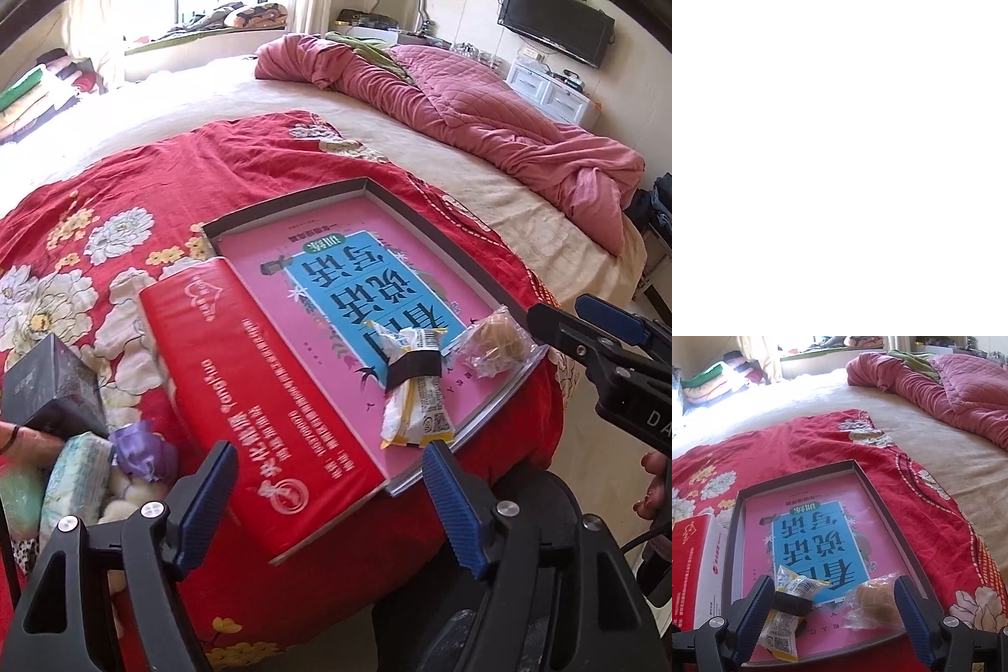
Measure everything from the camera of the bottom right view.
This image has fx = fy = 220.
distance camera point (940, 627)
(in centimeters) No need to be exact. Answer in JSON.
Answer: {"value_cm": 7}
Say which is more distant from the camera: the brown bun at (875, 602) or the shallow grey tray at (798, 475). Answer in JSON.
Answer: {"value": "shallow grey tray"}
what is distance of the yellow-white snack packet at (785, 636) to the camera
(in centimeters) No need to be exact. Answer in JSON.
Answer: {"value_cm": 17}
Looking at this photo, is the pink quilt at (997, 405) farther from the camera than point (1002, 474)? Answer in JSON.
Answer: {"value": true}
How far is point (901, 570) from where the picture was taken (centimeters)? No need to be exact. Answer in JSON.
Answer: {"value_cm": 24}
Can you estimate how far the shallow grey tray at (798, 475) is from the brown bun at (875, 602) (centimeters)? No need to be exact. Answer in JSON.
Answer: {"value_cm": 27}
